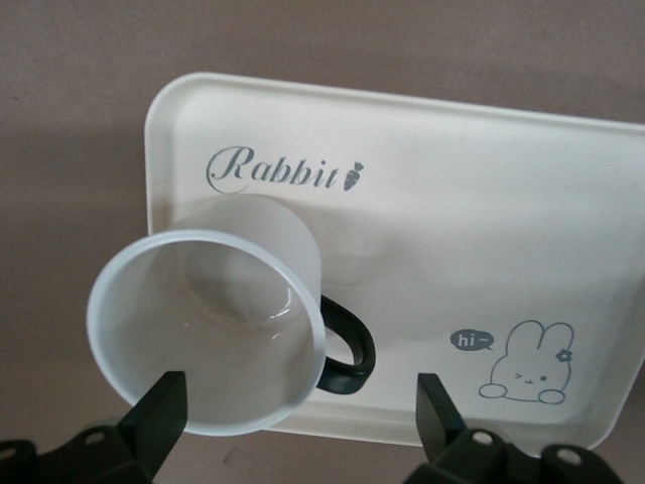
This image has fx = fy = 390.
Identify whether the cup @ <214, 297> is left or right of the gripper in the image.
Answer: Left.
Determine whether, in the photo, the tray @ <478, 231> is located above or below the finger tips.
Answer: Above.
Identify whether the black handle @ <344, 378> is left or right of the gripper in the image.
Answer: Right.
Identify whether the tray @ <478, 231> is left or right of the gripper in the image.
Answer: Right.
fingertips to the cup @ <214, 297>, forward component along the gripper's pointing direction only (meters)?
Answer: Around 0.08 meters.
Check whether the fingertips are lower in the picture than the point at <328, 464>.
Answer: No.
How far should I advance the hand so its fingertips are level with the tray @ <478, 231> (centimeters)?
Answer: Around 7 centimeters.
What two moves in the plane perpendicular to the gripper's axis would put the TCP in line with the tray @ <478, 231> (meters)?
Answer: 0.10 meters to the right; 0.07 meters up.
